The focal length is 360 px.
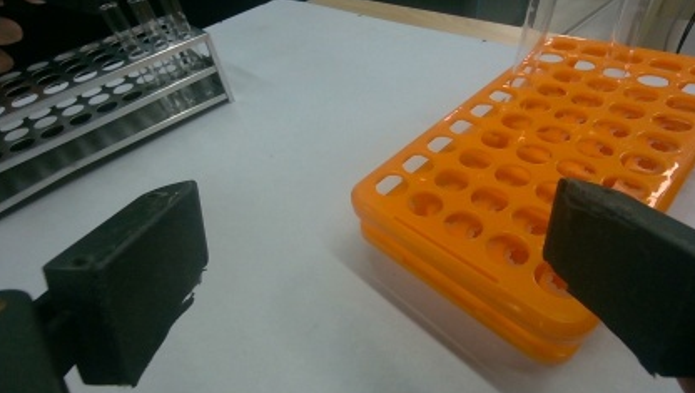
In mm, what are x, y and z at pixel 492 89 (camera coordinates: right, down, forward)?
(100, -74, 251)

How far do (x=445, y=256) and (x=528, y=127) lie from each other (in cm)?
10.9

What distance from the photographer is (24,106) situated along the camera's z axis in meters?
0.276

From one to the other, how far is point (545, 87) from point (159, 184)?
0.304 m

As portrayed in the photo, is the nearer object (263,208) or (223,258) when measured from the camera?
(223,258)

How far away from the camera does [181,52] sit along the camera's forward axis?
0.345 m

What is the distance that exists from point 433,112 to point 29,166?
354 mm

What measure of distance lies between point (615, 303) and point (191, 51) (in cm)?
38.5

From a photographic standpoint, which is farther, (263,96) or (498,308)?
(263,96)

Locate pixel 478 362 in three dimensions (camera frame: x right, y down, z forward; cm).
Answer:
(6.3, 7.9, 17.2)

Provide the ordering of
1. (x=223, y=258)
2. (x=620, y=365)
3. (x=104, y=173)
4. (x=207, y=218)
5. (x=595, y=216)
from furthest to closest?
(x=104, y=173), (x=207, y=218), (x=223, y=258), (x=620, y=365), (x=595, y=216)

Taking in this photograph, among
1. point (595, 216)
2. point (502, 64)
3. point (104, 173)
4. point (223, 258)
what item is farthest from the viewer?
point (502, 64)

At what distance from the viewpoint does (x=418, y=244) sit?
0.170m

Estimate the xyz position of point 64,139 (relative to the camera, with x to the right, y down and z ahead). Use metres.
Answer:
(-0.237, -0.048, 0.301)

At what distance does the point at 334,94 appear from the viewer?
371 millimetres

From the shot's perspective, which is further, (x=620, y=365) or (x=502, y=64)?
(x=502, y=64)

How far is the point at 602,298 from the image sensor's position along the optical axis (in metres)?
0.075

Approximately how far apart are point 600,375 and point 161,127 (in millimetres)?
380

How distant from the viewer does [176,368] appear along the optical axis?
18.7 cm

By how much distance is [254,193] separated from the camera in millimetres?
279

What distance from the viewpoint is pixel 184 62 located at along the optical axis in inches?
13.94

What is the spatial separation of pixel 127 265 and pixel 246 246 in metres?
0.183

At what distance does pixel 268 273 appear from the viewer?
224mm
